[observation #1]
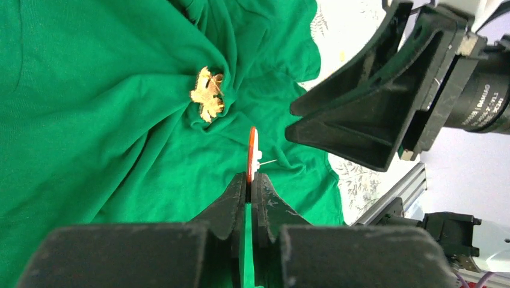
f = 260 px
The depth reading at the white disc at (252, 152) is 12.8 cm.
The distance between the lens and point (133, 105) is 19.8 cm.
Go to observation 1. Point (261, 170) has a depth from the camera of 28.7 cm.
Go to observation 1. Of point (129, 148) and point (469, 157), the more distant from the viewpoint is point (469, 157).
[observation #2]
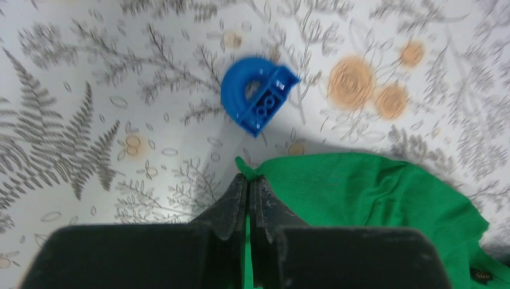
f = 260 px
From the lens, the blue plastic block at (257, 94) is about 16.7 cm away.
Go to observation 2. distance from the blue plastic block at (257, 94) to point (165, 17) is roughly 7.4 cm
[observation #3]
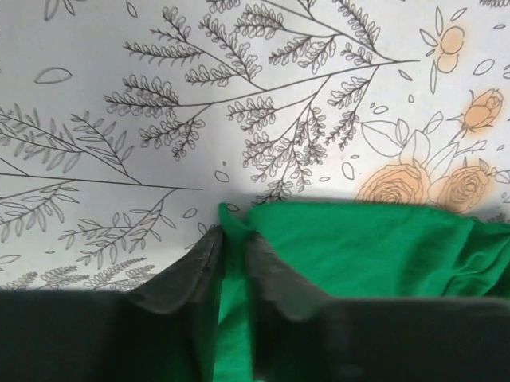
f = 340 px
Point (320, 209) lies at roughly 15.5 cm from the camera.
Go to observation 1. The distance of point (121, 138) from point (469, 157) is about 76.8 cm.
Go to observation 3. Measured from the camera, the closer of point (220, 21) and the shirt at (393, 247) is point (220, 21).
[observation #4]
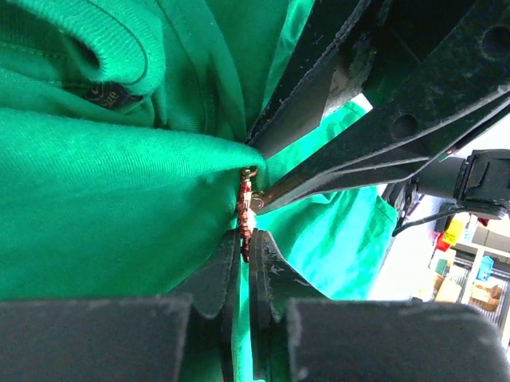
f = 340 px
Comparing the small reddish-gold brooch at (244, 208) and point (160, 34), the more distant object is the small reddish-gold brooch at (244, 208).
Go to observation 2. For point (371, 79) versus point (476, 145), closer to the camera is point (371, 79).
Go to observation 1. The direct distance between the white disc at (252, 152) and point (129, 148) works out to 11.6 cm.
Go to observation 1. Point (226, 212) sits 8.6 cm from the camera.
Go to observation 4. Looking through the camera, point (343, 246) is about 35.1 cm away.
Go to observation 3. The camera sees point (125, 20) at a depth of 10.9 cm.
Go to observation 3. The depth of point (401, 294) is 18.4 cm.
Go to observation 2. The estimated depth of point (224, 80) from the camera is 16.7 cm.
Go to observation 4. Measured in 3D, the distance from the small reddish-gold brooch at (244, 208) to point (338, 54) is 6.6 cm.
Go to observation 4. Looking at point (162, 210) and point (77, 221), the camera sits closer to point (77, 221).
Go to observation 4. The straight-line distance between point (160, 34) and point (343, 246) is 29.6 cm.
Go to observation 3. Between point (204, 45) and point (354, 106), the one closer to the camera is point (204, 45).
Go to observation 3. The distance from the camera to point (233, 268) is 15.1 cm.
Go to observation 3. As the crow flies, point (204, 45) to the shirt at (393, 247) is 12.9 cm.
